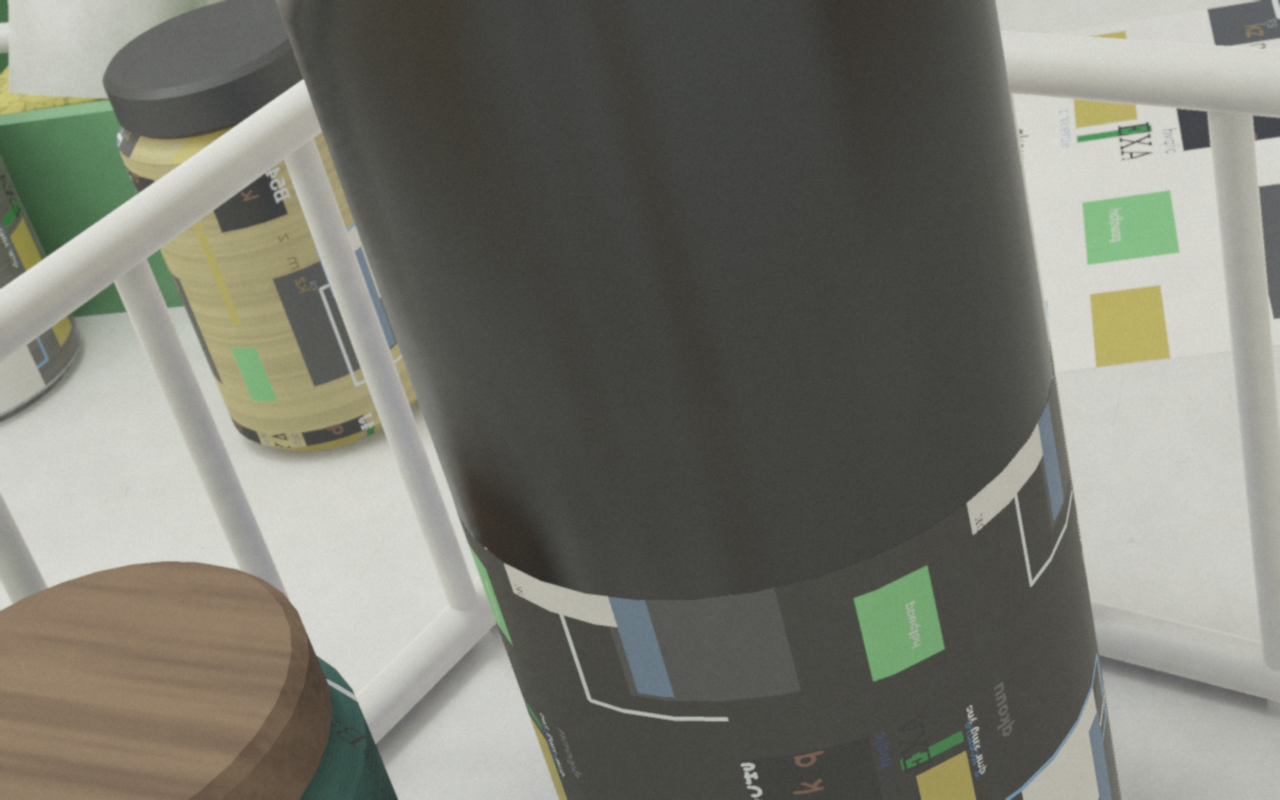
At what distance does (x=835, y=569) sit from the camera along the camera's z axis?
26.5 cm

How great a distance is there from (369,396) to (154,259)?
14.0 cm

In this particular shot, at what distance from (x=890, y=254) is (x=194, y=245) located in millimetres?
364

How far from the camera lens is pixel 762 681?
10.77 inches

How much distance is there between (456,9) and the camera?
0.229 meters

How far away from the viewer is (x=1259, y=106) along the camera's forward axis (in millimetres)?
358

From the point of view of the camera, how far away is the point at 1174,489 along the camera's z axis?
510 millimetres

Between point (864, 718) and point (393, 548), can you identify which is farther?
point (393, 548)

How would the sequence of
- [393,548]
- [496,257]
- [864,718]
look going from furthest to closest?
[393,548] → [864,718] → [496,257]

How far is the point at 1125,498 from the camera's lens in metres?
0.512

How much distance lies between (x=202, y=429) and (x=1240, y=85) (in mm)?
218

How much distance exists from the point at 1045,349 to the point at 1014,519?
24mm

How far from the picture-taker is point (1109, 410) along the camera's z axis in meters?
0.543

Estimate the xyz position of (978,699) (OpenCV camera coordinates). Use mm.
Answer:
(46, 41, 285)

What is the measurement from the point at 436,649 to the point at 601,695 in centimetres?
22.8

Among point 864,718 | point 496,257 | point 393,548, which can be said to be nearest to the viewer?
point 496,257

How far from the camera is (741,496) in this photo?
257 mm

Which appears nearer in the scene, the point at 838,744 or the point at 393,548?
the point at 838,744

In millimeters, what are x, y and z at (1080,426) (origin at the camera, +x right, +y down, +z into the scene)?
(113, 7, 540)

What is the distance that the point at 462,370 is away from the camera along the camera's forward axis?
262mm

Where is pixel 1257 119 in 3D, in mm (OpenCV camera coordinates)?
(190, -86, 648)

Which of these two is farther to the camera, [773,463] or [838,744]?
[838,744]

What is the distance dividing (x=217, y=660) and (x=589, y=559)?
0.073 meters
